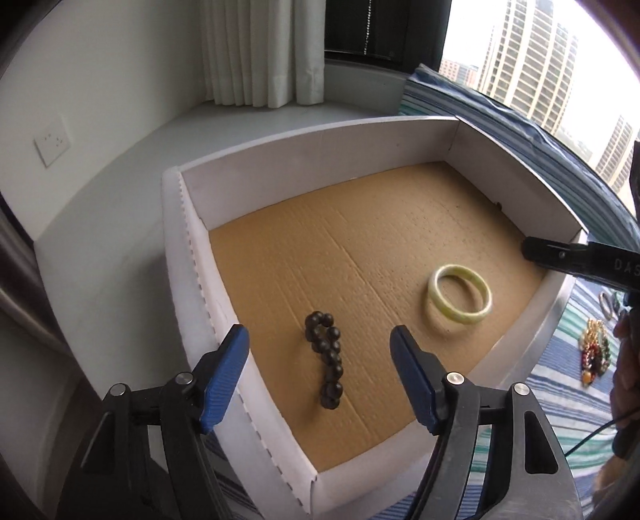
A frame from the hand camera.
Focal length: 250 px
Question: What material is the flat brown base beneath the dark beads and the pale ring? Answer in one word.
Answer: Cardboard

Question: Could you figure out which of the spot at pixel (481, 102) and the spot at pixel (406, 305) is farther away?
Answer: Of the spot at pixel (481, 102) and the spot at pixel (406, 305), the more distant from the viewpoint is the spot at pixel (481, 102).

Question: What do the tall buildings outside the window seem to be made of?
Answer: They seem to be made of concrete and glass.

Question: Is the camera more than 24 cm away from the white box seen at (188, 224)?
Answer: no

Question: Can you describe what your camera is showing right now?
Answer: Two black gripper fingers with blue pads reach towards an open white box holding a dark beaded bracelet and a pale green ring, beside a window with high-rise buildings outside.

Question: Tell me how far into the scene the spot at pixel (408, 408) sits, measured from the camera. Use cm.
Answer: Seen from the camera, the spot at pixel (408, 408) lies at a depth of 18.1 cm.

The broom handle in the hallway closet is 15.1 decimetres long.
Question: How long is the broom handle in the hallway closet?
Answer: The broom handle is 15.1 decimetres long.

